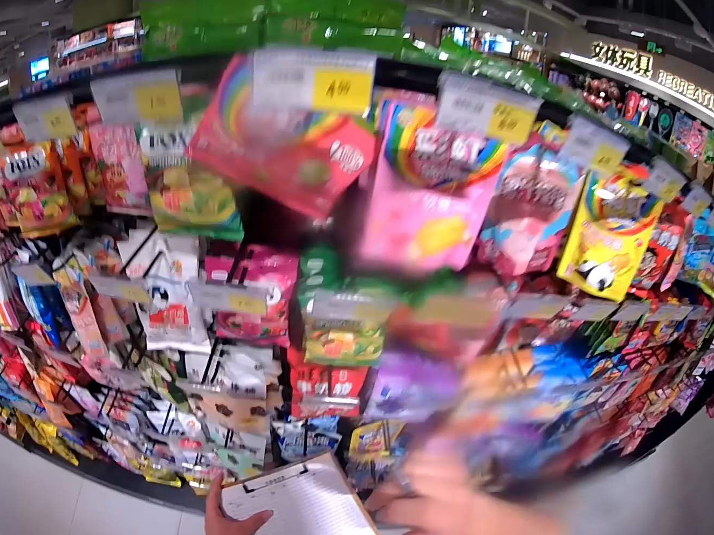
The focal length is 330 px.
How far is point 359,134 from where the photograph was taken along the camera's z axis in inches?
11.47

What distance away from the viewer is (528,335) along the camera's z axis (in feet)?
1.737

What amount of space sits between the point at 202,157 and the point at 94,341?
1.179 feet

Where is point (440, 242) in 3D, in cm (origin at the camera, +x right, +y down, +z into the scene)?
(8.5, -2.5, 33.0)

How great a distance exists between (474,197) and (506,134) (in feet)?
0.318

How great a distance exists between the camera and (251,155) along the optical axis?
10.54 inches

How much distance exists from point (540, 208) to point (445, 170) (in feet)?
0.435

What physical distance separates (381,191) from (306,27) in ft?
1.503

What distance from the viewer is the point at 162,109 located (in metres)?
0.189

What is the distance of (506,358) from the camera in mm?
497

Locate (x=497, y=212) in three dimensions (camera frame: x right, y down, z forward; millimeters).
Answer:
(165, -63, 359)

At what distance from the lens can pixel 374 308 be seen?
406mm

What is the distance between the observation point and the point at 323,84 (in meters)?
0.191

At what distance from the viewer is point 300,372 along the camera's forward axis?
560mm

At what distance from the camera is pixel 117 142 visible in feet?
0.993

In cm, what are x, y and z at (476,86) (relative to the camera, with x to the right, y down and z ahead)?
(8.8, -12.6, 19.8)

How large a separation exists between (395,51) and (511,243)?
0.444 meters

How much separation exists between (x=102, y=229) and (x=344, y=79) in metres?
0.461
